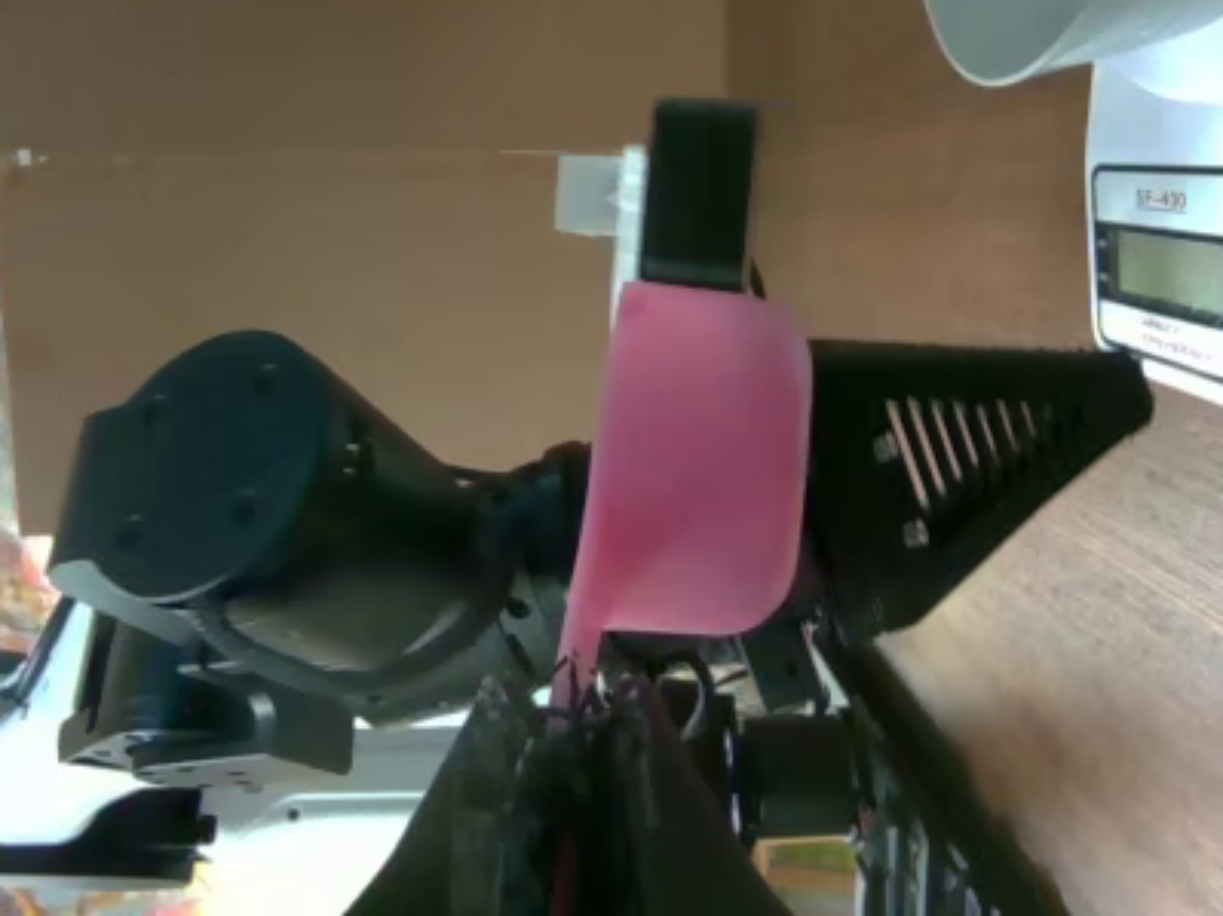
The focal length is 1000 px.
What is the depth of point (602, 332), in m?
1.032
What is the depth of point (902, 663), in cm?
54.7
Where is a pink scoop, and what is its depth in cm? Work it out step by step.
Location: (691, 543)
Edge pixels: (673, 632), (729, 296)
Span in pixels = √((729 − 673)² + (632 − 296)²) = 341 px
Actual span ≈ 3.8 cm
Depth = focal length × actual span / span in pixels = 1000 × 3.8 / 341 = 11.1 cm
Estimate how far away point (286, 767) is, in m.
0.255
